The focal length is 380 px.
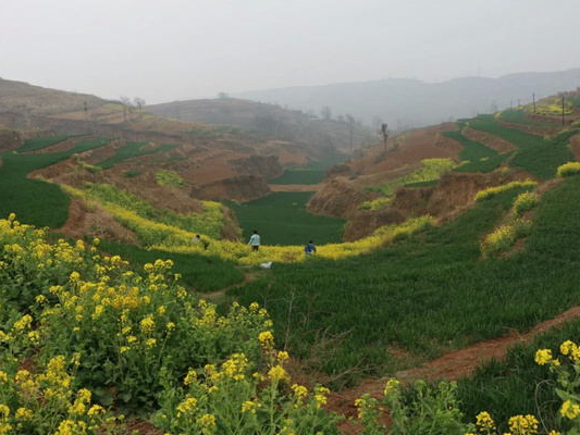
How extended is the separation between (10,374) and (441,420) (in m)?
4.57

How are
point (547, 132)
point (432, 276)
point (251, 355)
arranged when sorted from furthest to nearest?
point (547, 132) → point (432, 276) → point (251, 355)

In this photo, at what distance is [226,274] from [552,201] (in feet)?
45.5

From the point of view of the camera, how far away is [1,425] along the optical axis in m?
3.28

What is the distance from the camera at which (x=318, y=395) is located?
3.51 metres

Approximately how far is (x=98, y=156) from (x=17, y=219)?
1619 inches

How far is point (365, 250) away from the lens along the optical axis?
20381 millimetres

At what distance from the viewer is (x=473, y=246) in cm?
1595

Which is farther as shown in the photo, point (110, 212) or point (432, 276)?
point (110, 212)

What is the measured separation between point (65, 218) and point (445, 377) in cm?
1768

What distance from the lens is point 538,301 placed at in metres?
8.18

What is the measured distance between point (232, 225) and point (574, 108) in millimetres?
62466

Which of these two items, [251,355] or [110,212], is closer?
[251,355]

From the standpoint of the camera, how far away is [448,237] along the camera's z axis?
18.3m

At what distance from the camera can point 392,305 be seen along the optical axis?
357 inches

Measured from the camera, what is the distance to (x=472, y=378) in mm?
5158

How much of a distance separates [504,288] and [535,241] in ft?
13.9

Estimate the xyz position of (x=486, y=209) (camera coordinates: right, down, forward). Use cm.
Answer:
(1020, -42, 2022)

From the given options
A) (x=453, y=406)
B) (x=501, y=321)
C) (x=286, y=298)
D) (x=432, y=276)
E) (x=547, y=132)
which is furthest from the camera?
(x=547, y=132)

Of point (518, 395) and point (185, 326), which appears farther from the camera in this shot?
point (185, 326)

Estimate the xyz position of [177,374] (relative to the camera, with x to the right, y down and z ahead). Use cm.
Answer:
(-153, 214, 519)

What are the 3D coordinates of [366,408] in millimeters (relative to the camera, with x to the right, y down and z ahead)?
(708, 1782, 3606)

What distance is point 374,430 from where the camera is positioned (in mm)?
3418
